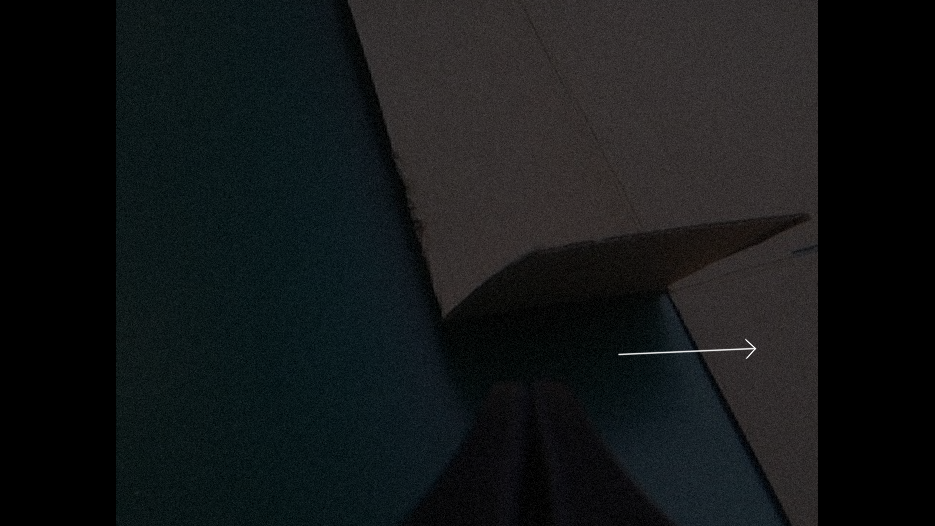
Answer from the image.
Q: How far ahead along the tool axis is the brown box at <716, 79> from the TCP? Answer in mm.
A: 249 mm.
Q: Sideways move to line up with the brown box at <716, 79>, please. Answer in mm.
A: 94 mm right.
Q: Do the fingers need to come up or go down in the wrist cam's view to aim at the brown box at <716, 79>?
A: Up.
